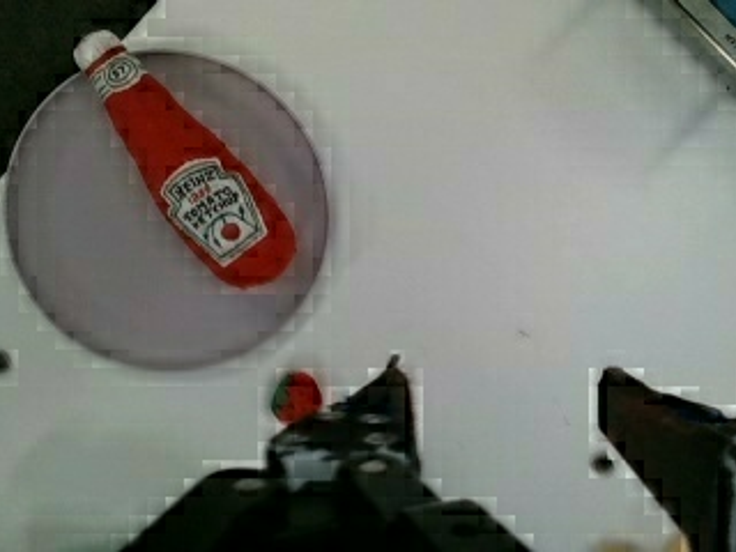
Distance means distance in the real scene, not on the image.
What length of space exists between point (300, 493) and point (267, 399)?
0.46m

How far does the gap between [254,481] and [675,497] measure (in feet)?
0.32

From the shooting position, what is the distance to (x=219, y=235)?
51.2 cm

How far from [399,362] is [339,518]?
0.47m

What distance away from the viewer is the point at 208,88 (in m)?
0.56

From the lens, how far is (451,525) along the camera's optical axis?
8.0 cm

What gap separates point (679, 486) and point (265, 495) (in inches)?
3.74

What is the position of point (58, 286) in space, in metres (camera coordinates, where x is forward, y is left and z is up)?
(0.540, 0.234, -0.008)

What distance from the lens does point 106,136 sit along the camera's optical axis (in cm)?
53.6

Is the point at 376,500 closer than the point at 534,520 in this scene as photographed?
Yes

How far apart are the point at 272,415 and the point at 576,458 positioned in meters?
0.25

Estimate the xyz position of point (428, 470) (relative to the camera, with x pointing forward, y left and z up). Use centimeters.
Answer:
(57.3, -4.9, -15.6)

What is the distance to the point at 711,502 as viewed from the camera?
13.3 centimetres

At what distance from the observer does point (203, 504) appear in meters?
0.10

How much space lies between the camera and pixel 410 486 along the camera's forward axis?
10.0 centimetres

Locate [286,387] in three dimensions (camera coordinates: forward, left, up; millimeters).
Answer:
(564, 65, -88)

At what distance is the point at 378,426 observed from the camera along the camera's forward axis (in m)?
0.13

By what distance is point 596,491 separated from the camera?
576 mm
